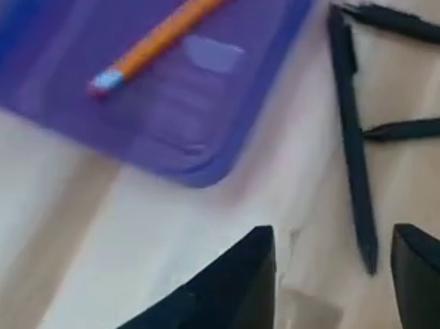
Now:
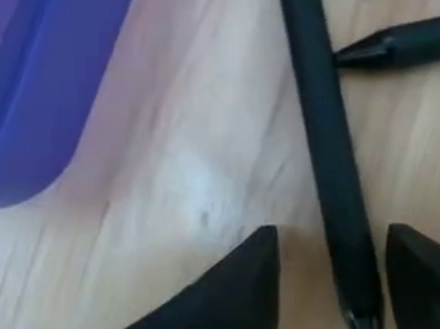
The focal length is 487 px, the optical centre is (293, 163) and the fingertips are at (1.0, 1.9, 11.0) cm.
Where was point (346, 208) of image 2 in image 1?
[363, 202]
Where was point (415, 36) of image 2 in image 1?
[400, 127]
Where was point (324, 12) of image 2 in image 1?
[357, 112]
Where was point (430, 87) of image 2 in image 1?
[406, 151]
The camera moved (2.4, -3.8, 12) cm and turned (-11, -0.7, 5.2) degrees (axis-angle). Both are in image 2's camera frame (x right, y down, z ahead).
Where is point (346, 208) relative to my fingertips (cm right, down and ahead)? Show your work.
In image 1: (363, 202)
Lens distortion: small
Without the rotation = (363, 202) rotated by (11, 0.7, -5.2) degrees = (368, 101)
Disparity in y = 101 - 208 = -107 px
Pixels from centre = 101 - 163 = -62 px
Depth = (focal length * move down - pixels from centre * move ahead) / disparity = (487 * (-3.8) - (-62) * 12) / (-107) = (-1850.6 - (-744)) / (-107) = -1106.6 / (-107) = 10.3 cm
Right of the camera = (x - centre x) * depth / focal length = (346 - 293) * 10.3 / 487 = 1.1 cm
Down from the camera = (y - centre y) * depth / focal length = (208 - 163) * 10.3 / 487 = 1.0 cm
From the fingertips = (right, down, depth) - fingertips = (1.1, 1.0, 10.3) - (1.0, 1.9, 11.0) = (0.1, -0.9, -0.7) cm
Is that point where the fingertips would close? maybe
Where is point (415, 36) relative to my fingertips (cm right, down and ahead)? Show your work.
In image 1: (400, 127)
Lens distortion: small, but the point shifts too little to triangulate reliably
Estimated depth ~ 10.9 cm
Right of the camera = (x - centre x) * depth / focal length = (415 - 293) * 10.9 / 487 = 2.7 cm
Down from the camera = (y - centre y) * depth / focal length = (36 - 163) * 10.9 / 487 = -2.8 cm
From the fingertips = (right, down, depth) - fingertips = (2.7, -2.8, 10.9) - (1.0, 1.9, 11.0) = (1.7, -4.7, -0.1) cm
Is that point where the fingertips would close? no
